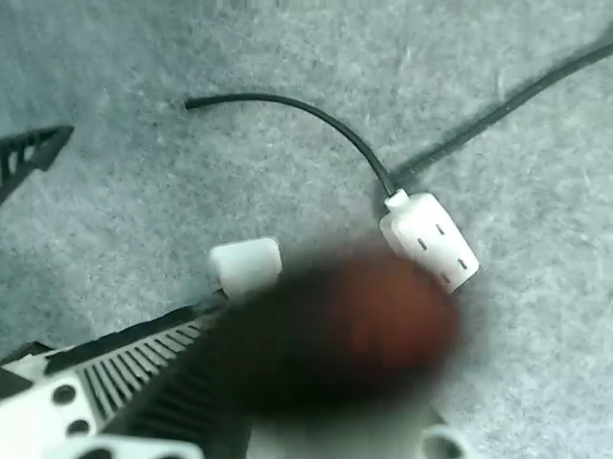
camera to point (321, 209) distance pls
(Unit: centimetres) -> about 23 centimetres
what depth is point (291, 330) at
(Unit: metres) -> about 0.11 metres
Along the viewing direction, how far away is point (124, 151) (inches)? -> about 9 inches
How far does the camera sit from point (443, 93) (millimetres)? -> about 215 millimetres
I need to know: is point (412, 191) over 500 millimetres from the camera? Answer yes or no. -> no
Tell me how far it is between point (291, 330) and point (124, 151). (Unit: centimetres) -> about 17 centimetres
